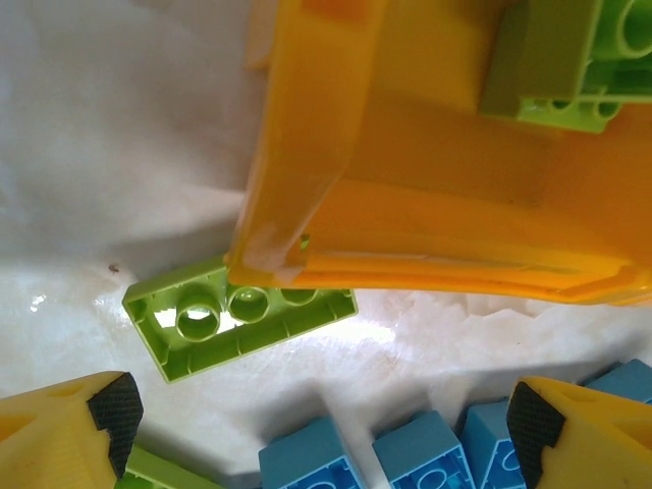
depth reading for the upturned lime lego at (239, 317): 12.2 cm
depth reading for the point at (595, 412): 7.1 cm
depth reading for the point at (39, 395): 7.7 cm
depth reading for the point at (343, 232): 8.5 cm
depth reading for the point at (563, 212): 13.4 cm
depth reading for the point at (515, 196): 14.2 cm
